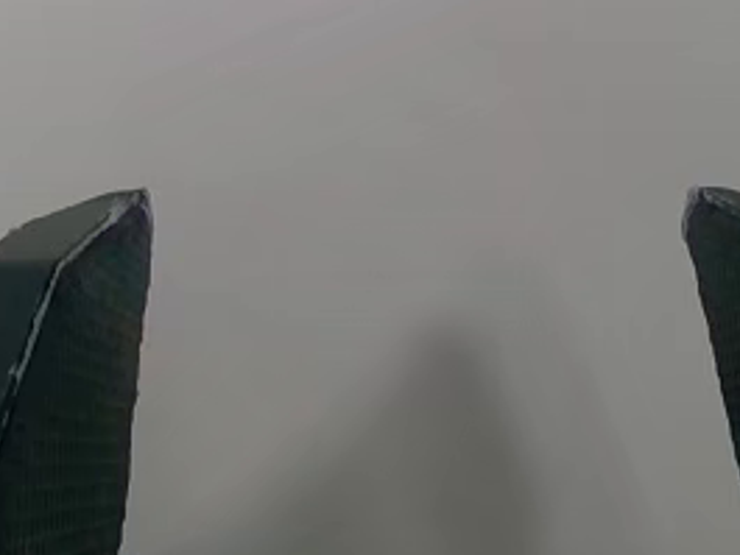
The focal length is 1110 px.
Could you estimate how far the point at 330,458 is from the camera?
0.121 m

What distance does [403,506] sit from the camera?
11.8 centimetres

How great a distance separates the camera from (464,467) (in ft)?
0.395

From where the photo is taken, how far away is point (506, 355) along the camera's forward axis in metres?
0.127

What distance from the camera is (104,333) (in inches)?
3.42

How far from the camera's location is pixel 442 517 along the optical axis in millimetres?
118
